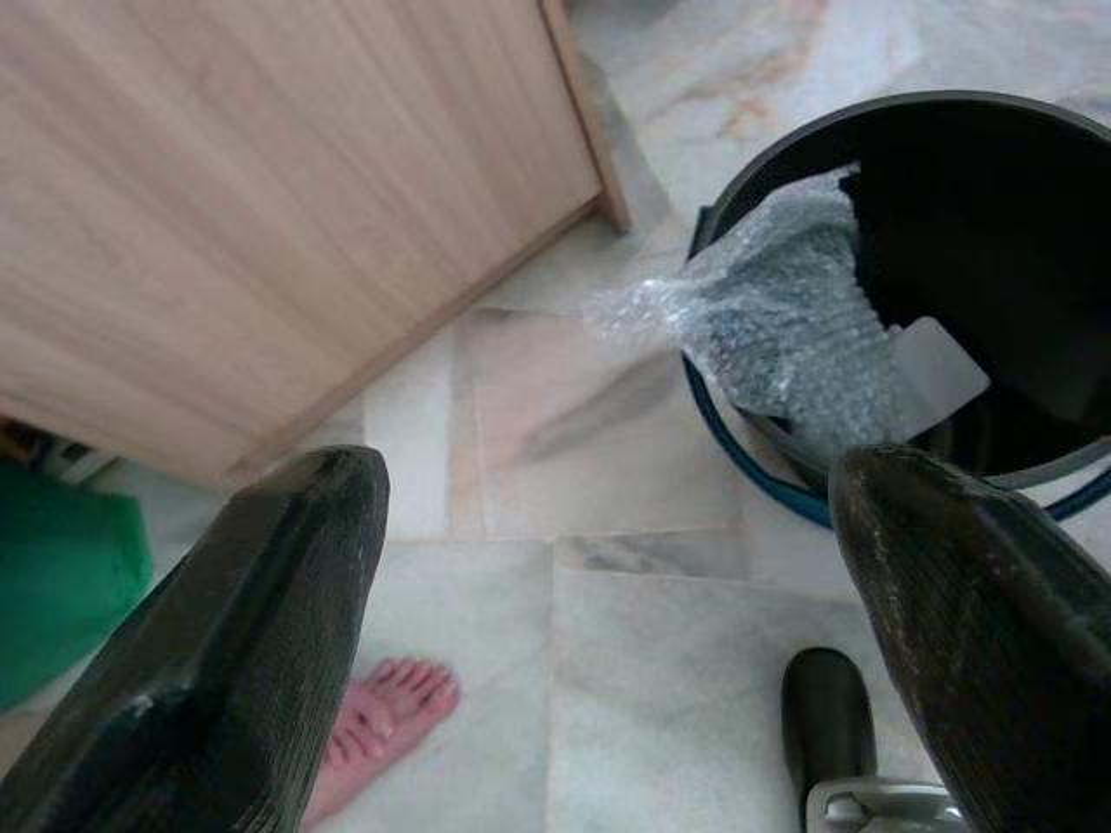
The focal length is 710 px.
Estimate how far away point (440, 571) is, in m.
0.777
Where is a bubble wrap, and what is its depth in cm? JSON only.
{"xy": [769, 313], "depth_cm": 48.9}
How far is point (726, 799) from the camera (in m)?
0.624
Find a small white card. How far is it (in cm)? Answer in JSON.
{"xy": [943, 377], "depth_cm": 66.8}
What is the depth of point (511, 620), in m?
0.734
